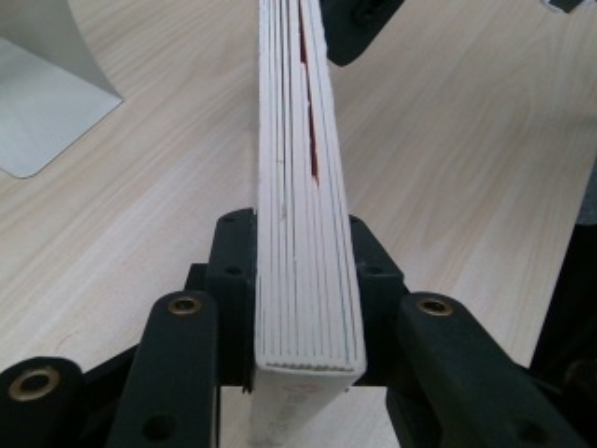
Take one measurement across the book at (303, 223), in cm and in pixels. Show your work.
Physical size ~ 1.8 cm
Endpoints: (258, 222), (347, 224)
Size in pixels = sqrt((347 - 258)**2 + (224 - 222)**2) = 89 px
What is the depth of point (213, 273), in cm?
8.1
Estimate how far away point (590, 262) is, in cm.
26.9
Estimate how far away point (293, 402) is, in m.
0.083
